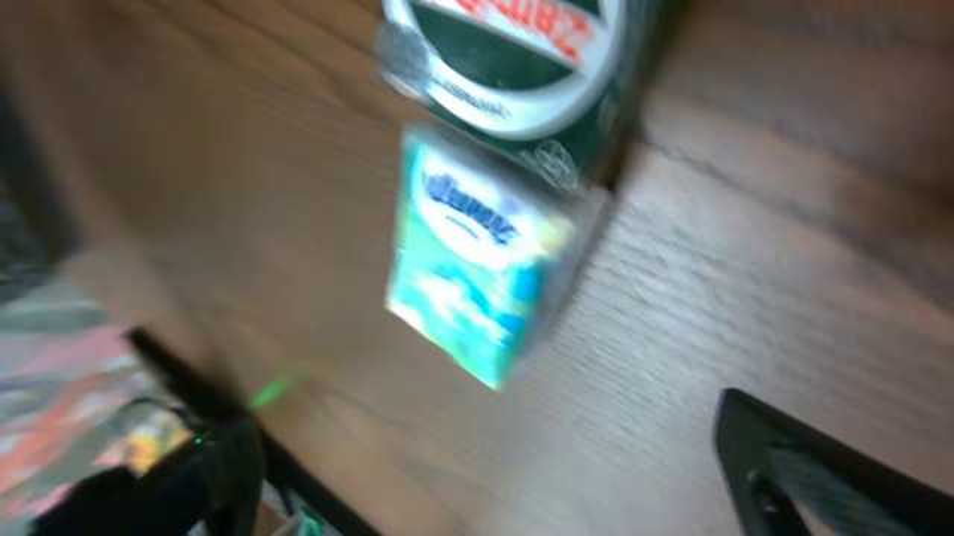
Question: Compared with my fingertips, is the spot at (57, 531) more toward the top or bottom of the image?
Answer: Bottom

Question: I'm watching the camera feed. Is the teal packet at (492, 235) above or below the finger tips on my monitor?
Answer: Above

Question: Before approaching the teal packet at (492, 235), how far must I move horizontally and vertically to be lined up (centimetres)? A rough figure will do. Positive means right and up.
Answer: (0, 3)

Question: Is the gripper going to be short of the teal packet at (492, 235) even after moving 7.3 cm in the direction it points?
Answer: No

